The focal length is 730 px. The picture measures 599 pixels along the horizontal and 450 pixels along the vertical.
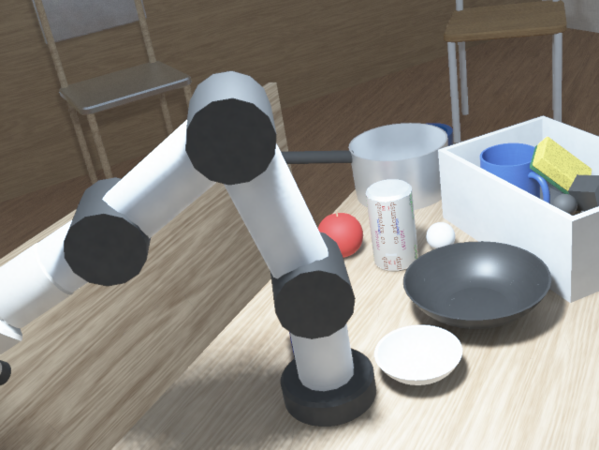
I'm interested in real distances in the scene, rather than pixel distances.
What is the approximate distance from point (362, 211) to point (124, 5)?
6.786 feet

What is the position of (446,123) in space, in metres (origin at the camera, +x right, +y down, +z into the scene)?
(0.646, -0.445, 3.194)

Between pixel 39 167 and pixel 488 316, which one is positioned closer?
pixel 488 316

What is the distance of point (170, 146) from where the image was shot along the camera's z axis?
69.2 cm

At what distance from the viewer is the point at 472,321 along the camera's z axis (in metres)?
0.865

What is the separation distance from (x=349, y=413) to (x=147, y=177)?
0.338 m

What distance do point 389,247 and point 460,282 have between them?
111 millimetres

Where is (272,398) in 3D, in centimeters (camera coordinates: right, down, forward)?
(-3.2, 20.6, 86.5)

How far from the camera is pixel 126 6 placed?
295.4cm

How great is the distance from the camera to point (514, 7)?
9.616 ft

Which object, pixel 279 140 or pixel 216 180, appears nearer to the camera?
pixel 216 180

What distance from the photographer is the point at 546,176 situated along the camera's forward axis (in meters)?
1.047

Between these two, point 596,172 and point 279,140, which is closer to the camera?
point 596,172

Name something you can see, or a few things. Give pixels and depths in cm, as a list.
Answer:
- pot (389, 148): 135.2 cm

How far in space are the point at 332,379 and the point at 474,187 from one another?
41.3 centimetres

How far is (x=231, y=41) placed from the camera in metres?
3.461

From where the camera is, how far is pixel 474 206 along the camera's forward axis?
1.089 metres

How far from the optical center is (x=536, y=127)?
1.185 metres
